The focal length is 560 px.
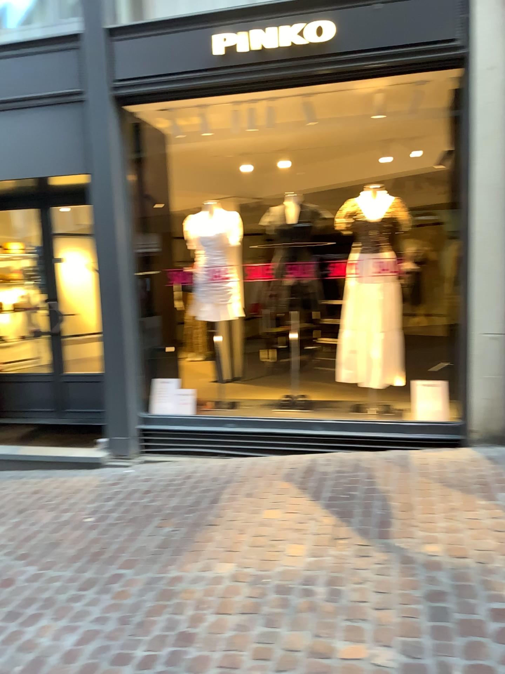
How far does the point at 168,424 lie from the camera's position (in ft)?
14.7

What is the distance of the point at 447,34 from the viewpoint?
12.0 ft

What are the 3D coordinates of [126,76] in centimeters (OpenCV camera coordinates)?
(-93, -187, 414)

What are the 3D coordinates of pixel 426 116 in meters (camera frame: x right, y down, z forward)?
(1.39, -1.70, 4.46)

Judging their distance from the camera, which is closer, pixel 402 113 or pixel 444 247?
pixel 444 247

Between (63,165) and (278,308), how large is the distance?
2.01 metres

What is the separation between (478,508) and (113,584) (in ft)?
6.15

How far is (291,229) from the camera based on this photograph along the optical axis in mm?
4406

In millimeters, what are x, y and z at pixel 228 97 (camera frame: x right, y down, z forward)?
(-166, -1707, 4125)

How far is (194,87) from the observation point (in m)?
4.05

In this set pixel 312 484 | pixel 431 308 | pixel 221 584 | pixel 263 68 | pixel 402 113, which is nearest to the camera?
pixel 221 584

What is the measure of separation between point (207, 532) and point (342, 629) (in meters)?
1.10

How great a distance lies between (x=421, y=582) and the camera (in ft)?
7.60

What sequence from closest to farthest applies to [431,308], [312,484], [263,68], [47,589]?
[47,589] < [312,484] < [263,68] < [431,308]

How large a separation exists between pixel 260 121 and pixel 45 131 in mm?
1697

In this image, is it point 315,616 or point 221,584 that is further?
point 221,584

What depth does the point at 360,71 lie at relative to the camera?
12.5 feet

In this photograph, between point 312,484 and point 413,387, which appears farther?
point 413,387

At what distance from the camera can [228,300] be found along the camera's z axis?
4.57 meters

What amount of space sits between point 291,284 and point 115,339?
1.48 metres

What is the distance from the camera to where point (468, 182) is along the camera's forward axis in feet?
11.4

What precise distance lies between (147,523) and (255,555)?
816mm

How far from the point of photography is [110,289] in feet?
14.5
